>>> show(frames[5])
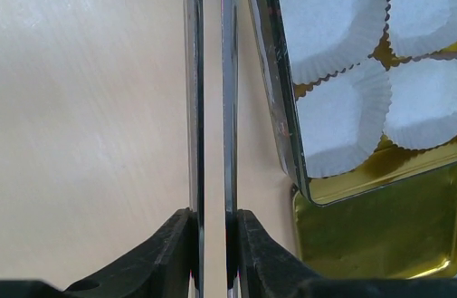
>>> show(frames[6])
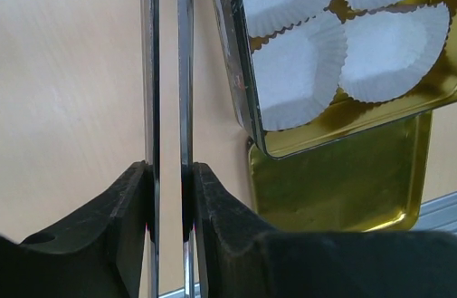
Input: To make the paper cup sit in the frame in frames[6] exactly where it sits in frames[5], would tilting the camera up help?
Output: yes
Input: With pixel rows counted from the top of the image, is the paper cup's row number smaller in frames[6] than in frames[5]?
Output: yes
